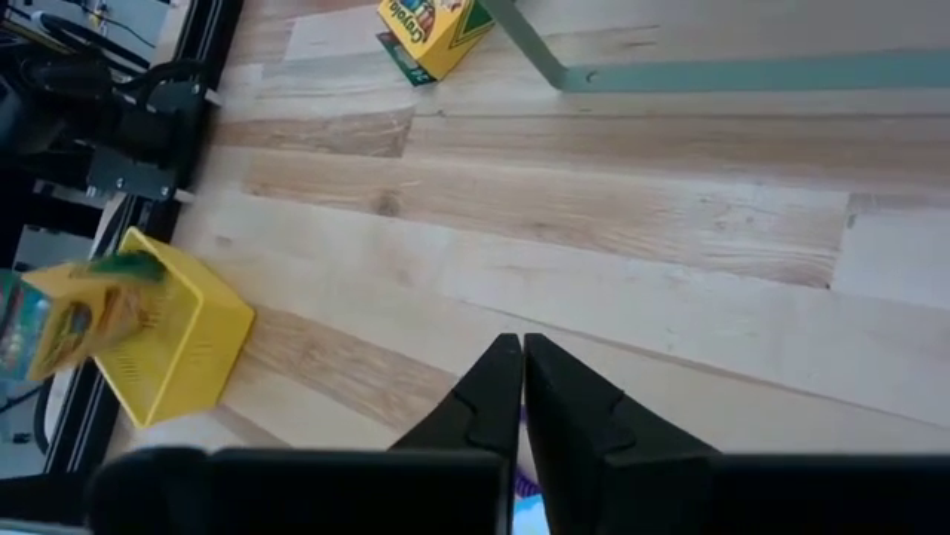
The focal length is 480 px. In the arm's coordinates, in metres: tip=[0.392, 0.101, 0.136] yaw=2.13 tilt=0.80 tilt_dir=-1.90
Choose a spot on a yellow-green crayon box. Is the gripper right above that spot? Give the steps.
Yellow-green crayon box: at (437, 27)
Where the gripper would land: (665, 367)
Gap right in the picture ~ -0.118 m
Gap up in the picture ~ 0.220 m
Picture right, in the arm's axes = (cos(yaw), sin(yaw)) = (cos(2.13), sin(2.13)) = (-0.531, 0.848)
Picture up, in the arm's axes = (-sin(yaw), cos(yaw)) = (-0.848, -0.531)
Move = gap right * picture right + gap up * picture up = -0.118 * (-0.531, 0.848) + 0.220 * (-0.848, -0.531) = (-0.124, -0.217) m
Goal = tip + move = (0.392, 0.101) + (-0.124, -0.217) = (0.268, -0.116) m
Length of the move = sqrt((-0.124)**2 + (-0.217)**2) = 0.250 m
Lined up (within 0.02 m)? 0.250 >= 0.02, so no
